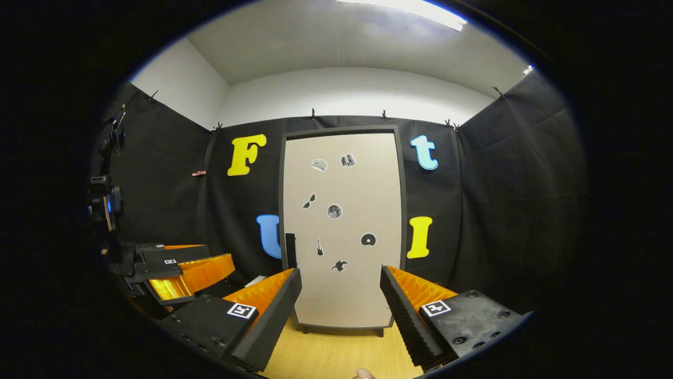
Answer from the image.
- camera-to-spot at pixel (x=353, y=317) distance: 43.8 cm
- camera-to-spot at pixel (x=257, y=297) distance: 8.6 cm
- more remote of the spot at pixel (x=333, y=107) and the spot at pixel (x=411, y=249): the spot at pixel (x=333, y=107)
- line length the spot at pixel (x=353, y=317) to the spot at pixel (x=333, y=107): 165.5 cm
